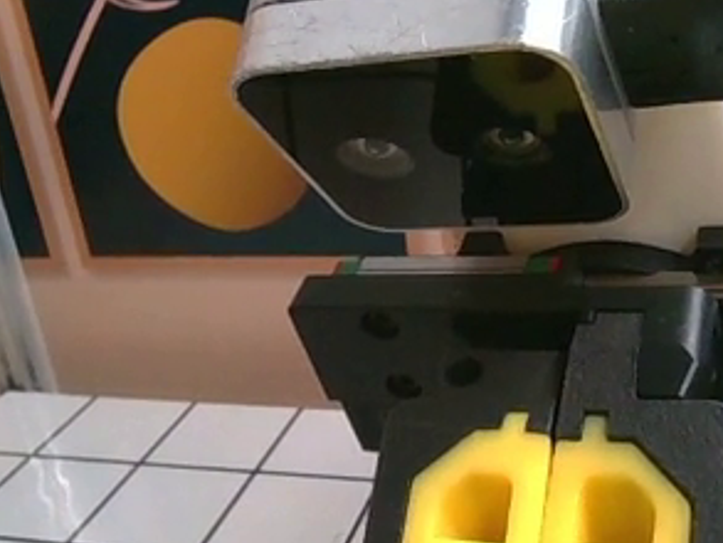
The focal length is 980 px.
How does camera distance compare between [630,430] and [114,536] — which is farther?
[114,536]

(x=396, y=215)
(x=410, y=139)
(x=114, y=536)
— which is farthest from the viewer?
(x=114, y=536)

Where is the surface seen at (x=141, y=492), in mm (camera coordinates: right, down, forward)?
(-163, 166, 745)

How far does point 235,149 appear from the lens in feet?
2.738

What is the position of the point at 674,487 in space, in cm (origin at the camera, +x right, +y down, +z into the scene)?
(4.2, 2.9, 12.6)

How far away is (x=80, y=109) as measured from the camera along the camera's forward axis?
0.868 metres

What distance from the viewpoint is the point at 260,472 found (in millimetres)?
747

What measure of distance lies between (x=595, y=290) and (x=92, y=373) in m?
0.887

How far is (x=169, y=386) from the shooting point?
3.124 feet

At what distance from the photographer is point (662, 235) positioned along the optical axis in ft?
0.515

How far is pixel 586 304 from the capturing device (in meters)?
0.148

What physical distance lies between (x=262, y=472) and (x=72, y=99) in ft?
1.197

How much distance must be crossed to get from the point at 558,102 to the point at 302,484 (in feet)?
2.093

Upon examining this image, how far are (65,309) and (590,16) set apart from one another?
90.8 centimetres

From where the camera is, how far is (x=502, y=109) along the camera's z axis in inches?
4.64

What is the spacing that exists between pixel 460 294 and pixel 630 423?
37 mm

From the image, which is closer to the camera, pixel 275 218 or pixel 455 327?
pixel 455 327

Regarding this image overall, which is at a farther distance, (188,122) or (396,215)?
(188,122)

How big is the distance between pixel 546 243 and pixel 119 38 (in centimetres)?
72.7

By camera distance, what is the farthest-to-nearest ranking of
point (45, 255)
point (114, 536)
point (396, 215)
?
1. point (45, 255)
2. point (114, 536)
3. point (396, 215)

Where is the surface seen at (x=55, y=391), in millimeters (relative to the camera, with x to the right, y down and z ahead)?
(-303, 120, 1004)

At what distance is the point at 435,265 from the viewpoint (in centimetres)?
16.6

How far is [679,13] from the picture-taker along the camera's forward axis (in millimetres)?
110
